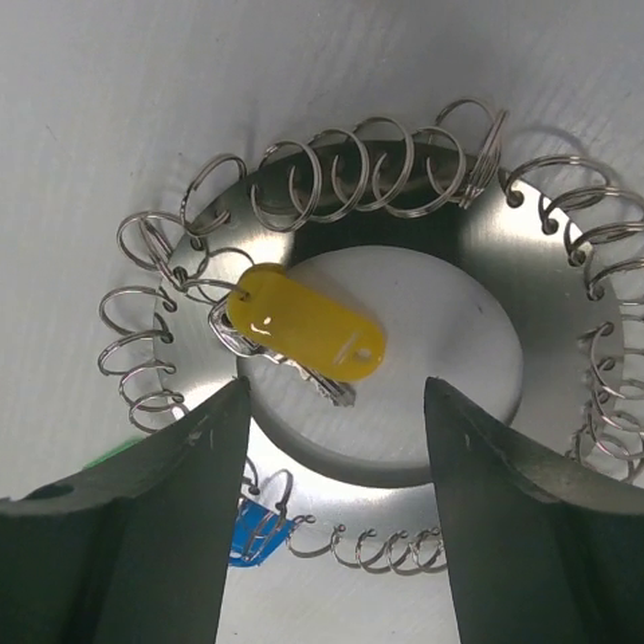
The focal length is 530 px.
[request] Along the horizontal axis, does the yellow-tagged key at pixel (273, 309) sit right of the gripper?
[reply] No
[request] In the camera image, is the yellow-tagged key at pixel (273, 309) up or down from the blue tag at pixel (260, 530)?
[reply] up
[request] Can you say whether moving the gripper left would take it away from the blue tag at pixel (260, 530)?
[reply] No
